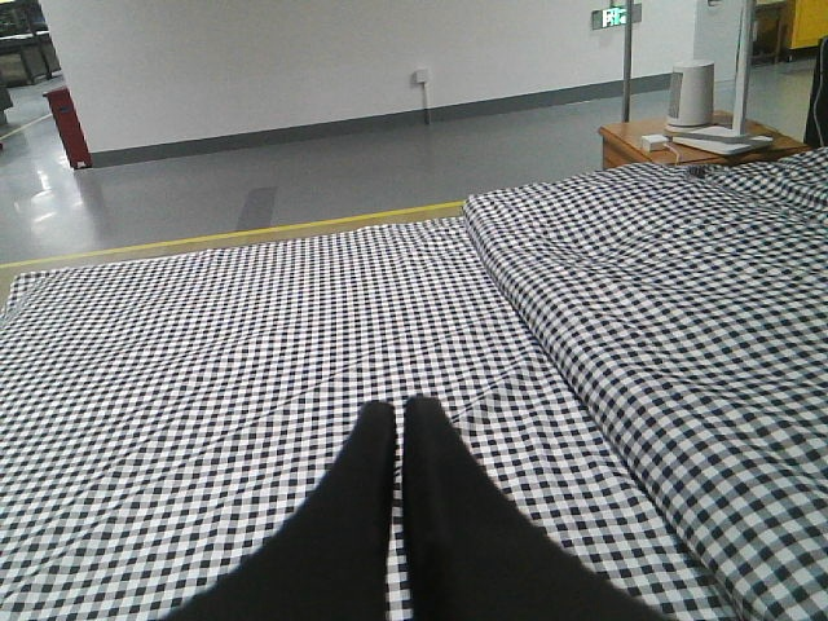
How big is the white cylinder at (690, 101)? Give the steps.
Real span ≈ 18.7 cm
Opposite edges: (689, 127), (693, 60)
Apparent span = √((693 - 689)² + (127 - 60)²) = 67 px
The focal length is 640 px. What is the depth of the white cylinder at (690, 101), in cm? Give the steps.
Distance from the camera = focal length × real span / apparent span = 640 × 18.7 / 67 = 178.6 cm
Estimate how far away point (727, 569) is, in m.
0.540
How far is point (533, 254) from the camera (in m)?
1.140
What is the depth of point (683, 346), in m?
0.795
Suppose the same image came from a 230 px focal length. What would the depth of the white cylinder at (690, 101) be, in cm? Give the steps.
Distance from the camera = focal length × real span / apparent span = 230 × 18.7 / 67 = 64.2 cm
